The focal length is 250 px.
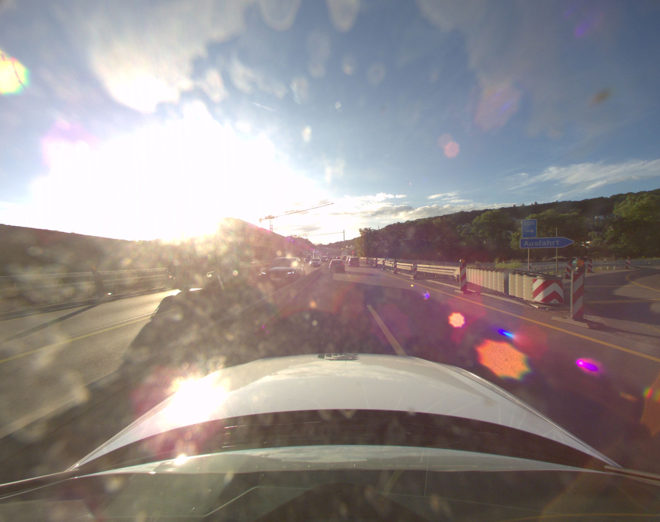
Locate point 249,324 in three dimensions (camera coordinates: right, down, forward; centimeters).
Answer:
(-171, 128, 496)

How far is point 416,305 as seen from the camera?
7.89 m

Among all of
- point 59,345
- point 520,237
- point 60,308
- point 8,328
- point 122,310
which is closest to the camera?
point 59,345

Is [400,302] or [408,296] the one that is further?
[408,296]

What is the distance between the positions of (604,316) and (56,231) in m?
31.5

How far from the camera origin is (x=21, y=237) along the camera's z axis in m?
16.4

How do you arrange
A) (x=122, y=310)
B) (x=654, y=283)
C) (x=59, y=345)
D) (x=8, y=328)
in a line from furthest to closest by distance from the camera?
(x=654, y=283)
(x=122, y=310)
(x=8, y=328)
(x=59, y=345)

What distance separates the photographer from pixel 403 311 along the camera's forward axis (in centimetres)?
711

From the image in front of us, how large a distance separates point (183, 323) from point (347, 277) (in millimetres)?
14783

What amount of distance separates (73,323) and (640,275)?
36.9 m

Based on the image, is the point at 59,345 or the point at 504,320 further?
the point at 504,320

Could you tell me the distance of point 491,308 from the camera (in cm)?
744

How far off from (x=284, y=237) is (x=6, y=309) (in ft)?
64.2

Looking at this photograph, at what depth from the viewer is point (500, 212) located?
12758mm

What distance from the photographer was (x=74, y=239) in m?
19.9

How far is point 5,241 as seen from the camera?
1499 centimetres

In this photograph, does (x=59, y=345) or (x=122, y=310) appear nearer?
(x=59, y=345)

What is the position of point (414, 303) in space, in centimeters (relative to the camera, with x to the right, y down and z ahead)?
(273, 148, 840)

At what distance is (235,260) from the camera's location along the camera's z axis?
545 inches

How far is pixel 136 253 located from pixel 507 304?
1192 inches

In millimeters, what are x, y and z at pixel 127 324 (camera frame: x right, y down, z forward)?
(-5116, 1586, 6116)

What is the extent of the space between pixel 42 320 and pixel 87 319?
1.28 m

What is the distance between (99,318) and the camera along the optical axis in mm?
6672
